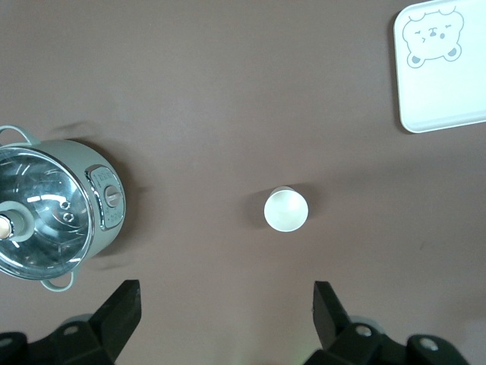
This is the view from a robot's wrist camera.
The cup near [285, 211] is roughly 74 millimeters across.
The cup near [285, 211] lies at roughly 518 millimeters from the camera.
